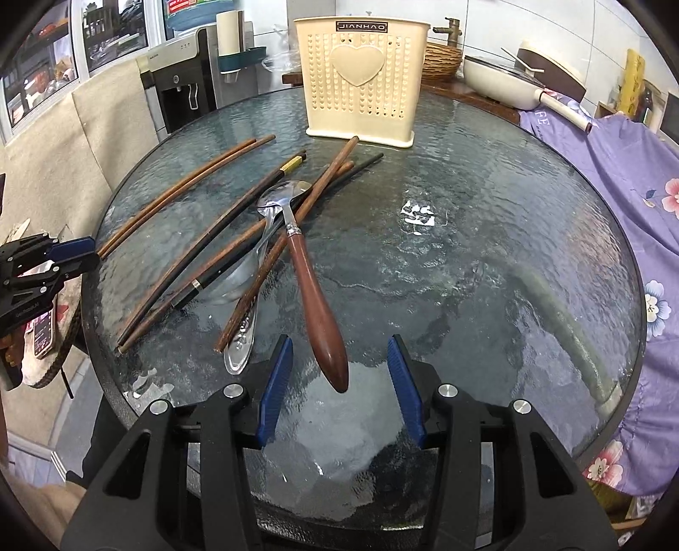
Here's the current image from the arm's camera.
So how much further back is pixel (300, 67) than pixel (332, 434), then? Give it in centimeters. Round it. Answer: Around 59 cm deeper.
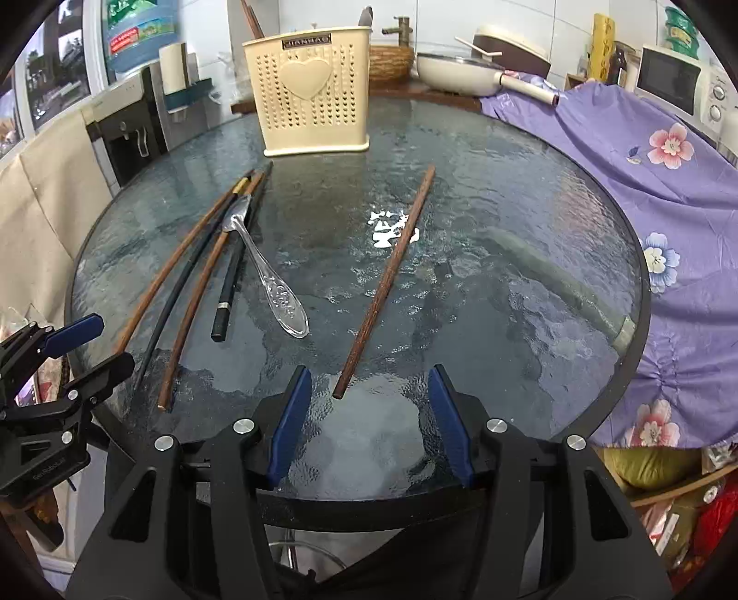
So how much further back is pixel (181, 376) than pixel (477, 441), then? Give it in centimeters. Round it. Answer: Around 6 cm deeper.
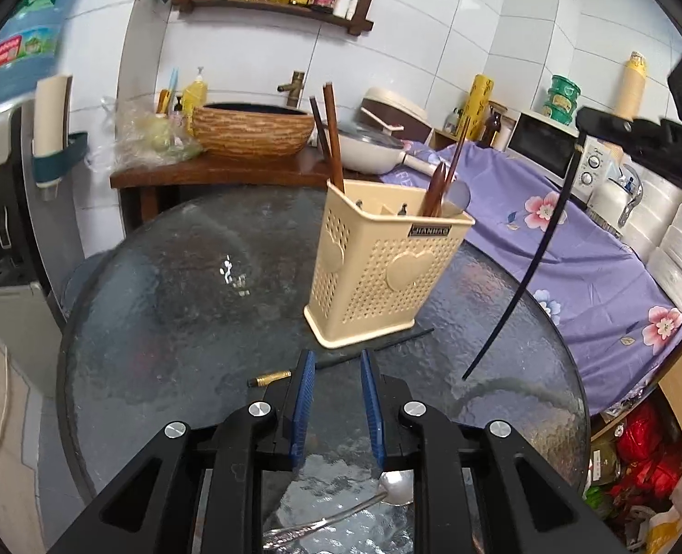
So how much further back is pixel (256, 181) than pixel (381, 473), then? Give it in centimeters. Round it. Answer: Around 49 cm deeper.
